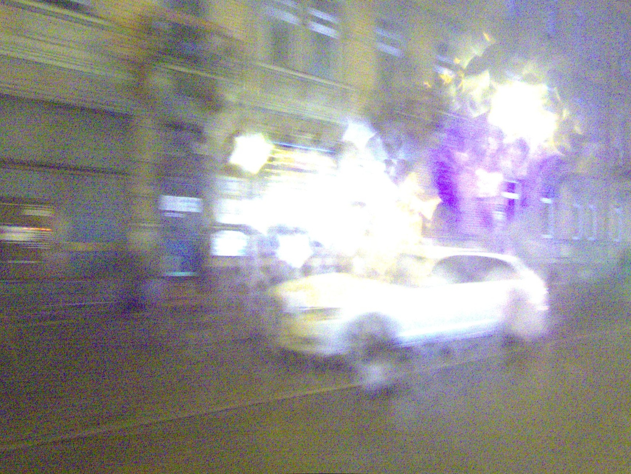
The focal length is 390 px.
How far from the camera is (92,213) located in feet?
25.3

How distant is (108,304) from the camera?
7526mm

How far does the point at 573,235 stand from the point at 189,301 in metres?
15.8

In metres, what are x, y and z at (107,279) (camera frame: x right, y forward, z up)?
(-4.10, 7.79, -0.80)

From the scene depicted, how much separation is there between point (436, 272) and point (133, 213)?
6.04m

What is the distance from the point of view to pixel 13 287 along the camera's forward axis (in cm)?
709

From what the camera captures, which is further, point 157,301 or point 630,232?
point 630,232

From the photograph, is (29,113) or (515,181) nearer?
(29,113)

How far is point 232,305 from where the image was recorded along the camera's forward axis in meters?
8.40

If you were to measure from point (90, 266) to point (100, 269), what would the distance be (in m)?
0.18

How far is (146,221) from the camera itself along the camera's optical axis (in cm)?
790

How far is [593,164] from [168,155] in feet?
56.3

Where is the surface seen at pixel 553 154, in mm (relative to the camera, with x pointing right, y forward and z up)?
(8653, 13873, 2869)

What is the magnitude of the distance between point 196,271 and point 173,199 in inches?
62.8

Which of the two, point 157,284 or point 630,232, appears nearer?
point 157,284

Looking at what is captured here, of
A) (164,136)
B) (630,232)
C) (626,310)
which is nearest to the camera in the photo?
(164,136)

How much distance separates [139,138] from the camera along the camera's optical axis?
7.91 metres

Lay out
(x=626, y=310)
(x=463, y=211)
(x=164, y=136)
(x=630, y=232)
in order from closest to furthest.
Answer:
(x=164, y=136) < (x=626, y=310) < (x=463, y=211) < (x=630, y=232)

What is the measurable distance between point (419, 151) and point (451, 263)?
6356 millimetres

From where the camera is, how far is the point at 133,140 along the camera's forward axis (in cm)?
796

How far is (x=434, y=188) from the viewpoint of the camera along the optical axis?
12.3 metres

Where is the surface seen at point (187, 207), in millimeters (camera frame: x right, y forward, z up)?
(-2805, 8652, 631)

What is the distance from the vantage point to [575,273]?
50.9ft
